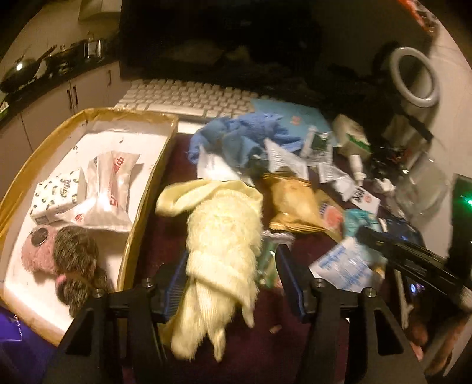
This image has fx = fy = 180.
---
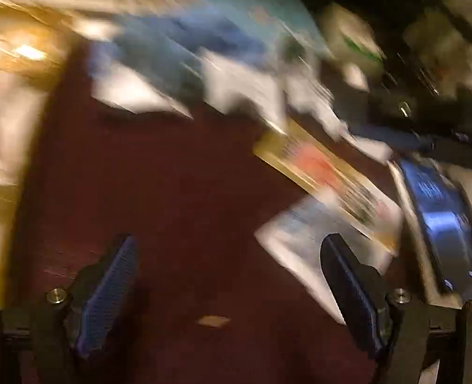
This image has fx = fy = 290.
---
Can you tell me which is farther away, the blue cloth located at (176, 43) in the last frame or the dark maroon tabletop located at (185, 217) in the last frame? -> That's the blue cloth.
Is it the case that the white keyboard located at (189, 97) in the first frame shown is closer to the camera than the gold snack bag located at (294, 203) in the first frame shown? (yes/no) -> no
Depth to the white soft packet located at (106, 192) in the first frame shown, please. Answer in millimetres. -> Depth: 118 mm.
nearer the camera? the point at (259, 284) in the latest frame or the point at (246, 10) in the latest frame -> The point at (259, 284) in the latest frame, I think.
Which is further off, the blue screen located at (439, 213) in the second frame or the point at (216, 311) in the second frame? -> I think the blue screen located at (439, 213) in the second frame.
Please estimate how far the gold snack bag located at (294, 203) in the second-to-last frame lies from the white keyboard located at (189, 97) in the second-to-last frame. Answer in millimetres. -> About 244 mm, straight-line.
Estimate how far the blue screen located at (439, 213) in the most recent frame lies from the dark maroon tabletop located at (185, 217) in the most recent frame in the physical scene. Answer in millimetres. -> Around 252 mm.
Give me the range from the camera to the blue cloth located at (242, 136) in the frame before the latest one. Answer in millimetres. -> It's about 182 mm away.
